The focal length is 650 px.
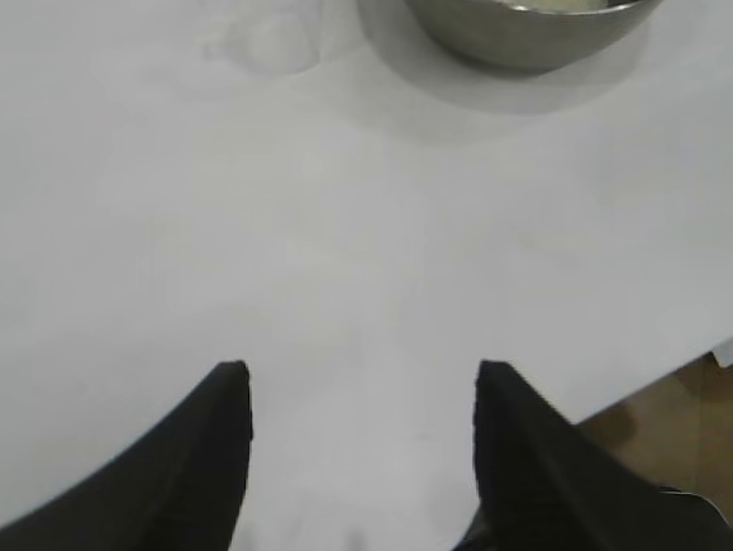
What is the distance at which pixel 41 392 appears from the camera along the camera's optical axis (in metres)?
0.365

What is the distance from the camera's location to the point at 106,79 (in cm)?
44.9

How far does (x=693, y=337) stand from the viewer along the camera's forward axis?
1.307ft

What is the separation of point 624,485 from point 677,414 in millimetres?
1264

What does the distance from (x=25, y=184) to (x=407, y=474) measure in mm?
295

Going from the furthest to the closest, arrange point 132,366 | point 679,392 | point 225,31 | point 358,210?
1. point 679,392
2. point 225,31
3. point 358,210
4. point 132,366

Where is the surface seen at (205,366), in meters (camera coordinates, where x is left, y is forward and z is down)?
(0.091, 0.372, 0.051)

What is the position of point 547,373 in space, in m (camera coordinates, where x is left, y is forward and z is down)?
(-0.105, 0.380, 0.056)

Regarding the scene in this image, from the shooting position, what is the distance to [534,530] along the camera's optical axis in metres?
0.090

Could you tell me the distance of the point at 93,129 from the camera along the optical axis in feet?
1.418

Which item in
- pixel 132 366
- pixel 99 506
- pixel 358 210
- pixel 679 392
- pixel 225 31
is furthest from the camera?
pixel 679 392

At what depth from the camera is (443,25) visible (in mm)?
426

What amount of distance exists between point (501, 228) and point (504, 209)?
14 millimetres

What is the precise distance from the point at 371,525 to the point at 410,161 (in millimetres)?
224

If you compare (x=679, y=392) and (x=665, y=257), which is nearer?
(x=665, y=257)

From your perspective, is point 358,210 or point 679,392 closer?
point 358,210

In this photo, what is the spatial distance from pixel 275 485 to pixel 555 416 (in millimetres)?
276

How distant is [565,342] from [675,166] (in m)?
0.155

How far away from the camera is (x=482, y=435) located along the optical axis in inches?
4.56

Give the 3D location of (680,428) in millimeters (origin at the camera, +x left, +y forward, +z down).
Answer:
(-566, 1195, 276)

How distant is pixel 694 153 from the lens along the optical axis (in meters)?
0.447

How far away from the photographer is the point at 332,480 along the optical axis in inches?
13.87
